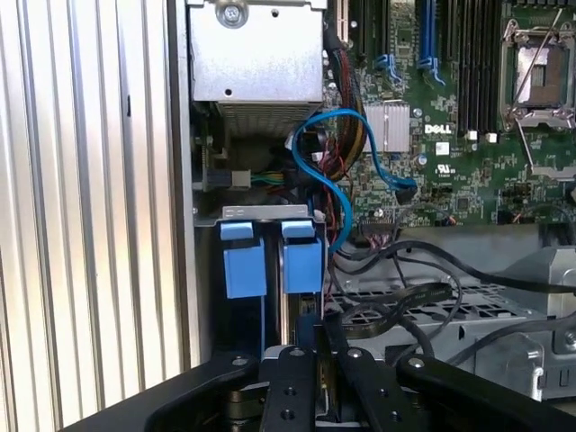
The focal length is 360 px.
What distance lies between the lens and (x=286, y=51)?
0.549 feet

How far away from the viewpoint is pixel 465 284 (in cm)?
35.1

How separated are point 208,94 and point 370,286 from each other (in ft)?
0.83

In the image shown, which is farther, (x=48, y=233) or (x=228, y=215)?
(x=48, y=233)

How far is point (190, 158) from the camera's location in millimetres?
163

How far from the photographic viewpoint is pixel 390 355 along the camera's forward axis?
259 mm

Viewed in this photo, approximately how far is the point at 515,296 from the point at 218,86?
0.29 metres

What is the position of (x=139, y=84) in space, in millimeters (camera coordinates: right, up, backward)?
(-129, 120, -311)

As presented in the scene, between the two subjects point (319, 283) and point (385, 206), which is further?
point (385, 206)

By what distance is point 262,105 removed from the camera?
17.5 cm

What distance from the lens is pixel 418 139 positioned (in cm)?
33.0

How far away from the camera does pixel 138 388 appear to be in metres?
0.32

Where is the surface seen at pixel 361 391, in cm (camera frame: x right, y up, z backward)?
(1.8, -4.2, -8.7)

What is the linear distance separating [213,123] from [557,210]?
35.5cm

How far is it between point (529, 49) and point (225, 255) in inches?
13.92

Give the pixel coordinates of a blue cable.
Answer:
(373, 148)

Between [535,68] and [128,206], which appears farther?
[535,68]

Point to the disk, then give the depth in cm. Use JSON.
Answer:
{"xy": [302, 265], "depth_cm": 18.8}

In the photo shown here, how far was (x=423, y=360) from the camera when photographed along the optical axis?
0.10 metres
